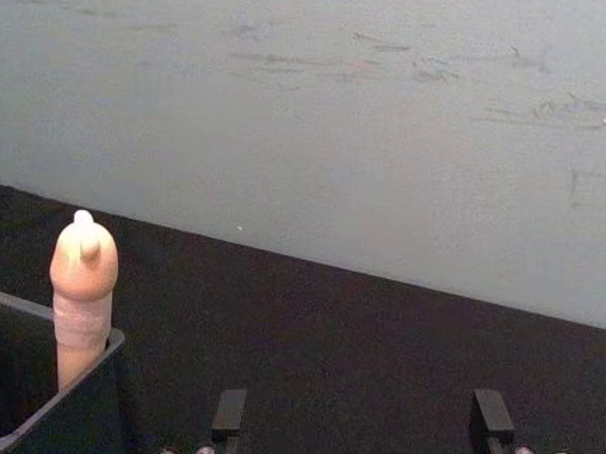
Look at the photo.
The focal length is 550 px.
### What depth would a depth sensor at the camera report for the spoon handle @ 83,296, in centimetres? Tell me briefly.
Roughly 15.0 cm.

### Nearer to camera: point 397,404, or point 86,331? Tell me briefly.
point 86,331

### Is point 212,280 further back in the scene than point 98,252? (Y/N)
Y

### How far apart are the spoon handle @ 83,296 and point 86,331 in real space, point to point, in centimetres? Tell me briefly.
It's about 1.2 cm.

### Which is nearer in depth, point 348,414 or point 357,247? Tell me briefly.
Point 348,414 is the nearer one.

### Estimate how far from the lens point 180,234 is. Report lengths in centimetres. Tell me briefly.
48.5 cm or so.

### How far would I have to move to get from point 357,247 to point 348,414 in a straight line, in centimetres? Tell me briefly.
I get 16.1 cm.

